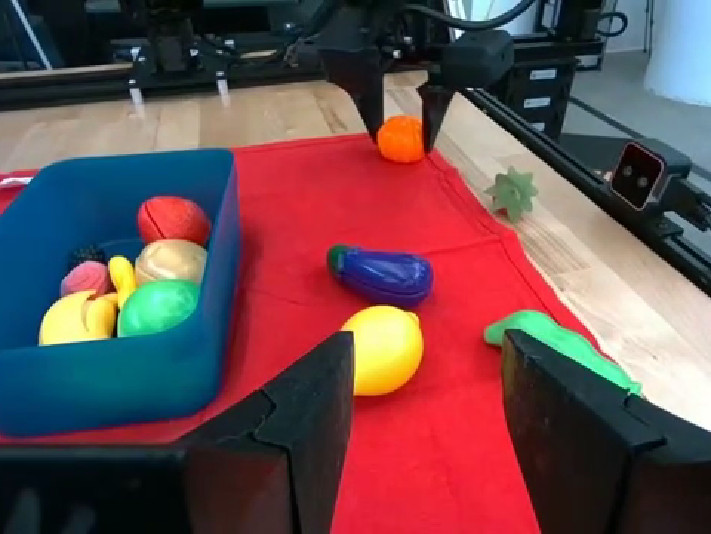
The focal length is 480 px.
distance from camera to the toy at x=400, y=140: 44.6 cm.
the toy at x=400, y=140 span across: 4.3 cm.
